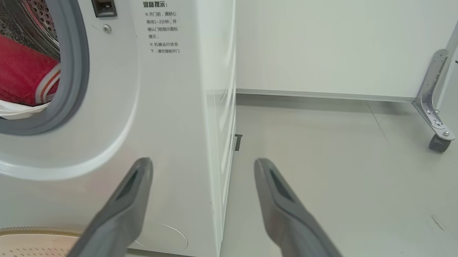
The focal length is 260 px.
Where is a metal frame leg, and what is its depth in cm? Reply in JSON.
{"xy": [423, 103], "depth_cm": 76.4}
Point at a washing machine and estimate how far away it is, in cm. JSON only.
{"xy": [130, 16], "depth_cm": 24.8}
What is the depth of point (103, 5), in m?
0.248
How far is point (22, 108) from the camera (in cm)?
31.8
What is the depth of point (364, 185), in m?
0.644
